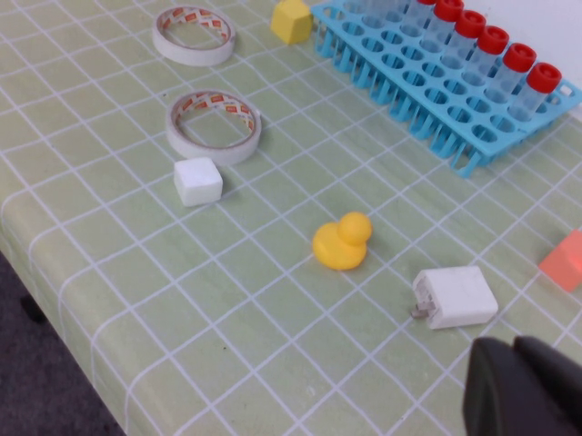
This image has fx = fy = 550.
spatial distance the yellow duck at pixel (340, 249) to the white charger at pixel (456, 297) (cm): 10.0
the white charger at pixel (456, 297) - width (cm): 5.9
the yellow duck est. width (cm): 5.3
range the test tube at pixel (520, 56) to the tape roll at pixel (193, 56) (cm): 34.5
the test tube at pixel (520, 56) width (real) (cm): 2.5
